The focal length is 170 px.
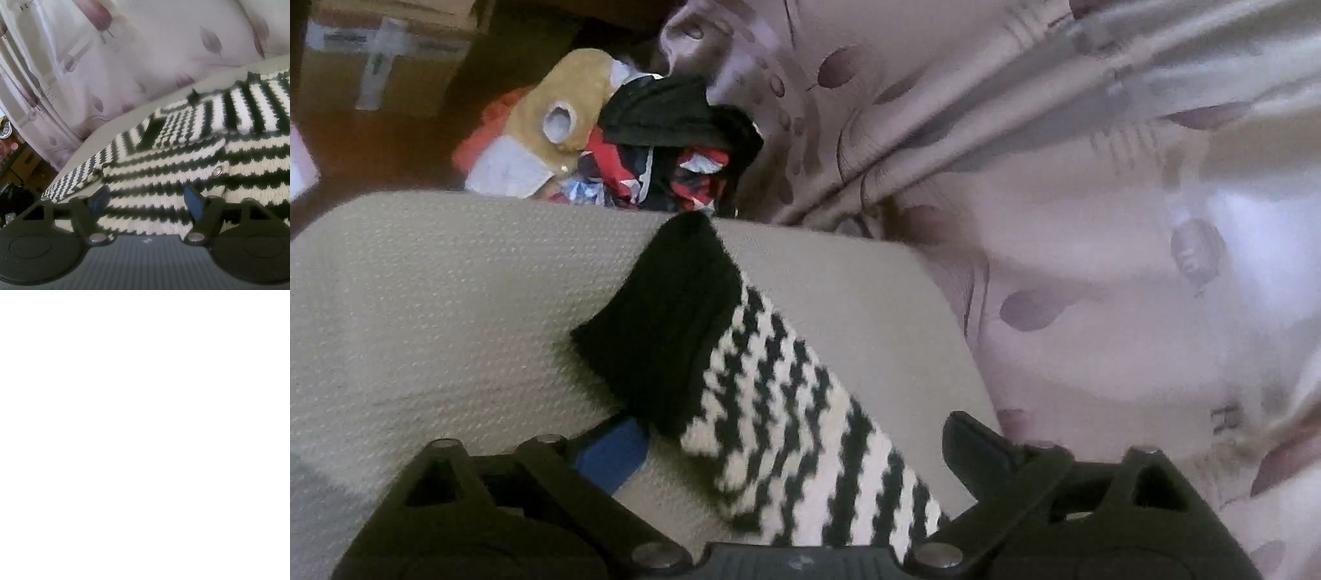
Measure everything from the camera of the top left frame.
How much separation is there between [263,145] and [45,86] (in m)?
0.80

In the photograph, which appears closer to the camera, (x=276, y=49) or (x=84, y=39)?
(x=276, y=49)

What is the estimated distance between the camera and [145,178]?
0.24 m

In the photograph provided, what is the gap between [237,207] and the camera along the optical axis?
0.243ft

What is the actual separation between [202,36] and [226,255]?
518 mm

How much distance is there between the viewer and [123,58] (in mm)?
503

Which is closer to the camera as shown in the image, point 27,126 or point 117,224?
point 117,224

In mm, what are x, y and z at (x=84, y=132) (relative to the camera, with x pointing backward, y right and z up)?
(-800, -301, 66)

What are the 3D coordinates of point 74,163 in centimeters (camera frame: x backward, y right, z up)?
(-54.4, -24.7, -6.3)

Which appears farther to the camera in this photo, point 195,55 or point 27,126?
point 27,126

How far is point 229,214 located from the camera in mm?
74

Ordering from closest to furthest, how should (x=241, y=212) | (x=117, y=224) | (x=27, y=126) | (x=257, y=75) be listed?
(x=241, y=212) < (x=117, y=224) < (x=257, y=75) < (x=27, y=126)

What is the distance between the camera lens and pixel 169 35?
0.42 m

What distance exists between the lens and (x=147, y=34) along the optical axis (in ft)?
1.42

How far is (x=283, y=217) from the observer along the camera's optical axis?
0.277 feet

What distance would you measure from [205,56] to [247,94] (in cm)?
26.1

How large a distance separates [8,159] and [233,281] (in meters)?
1.31

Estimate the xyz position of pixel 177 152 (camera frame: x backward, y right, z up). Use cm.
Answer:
(-24.3, 4.9, -1.1)

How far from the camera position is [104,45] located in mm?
513

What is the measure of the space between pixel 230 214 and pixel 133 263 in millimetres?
57

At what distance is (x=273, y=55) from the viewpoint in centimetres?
31.9

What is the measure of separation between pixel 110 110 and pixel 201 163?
583mm

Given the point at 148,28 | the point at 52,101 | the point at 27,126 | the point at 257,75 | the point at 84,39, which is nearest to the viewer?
the point at 257,75
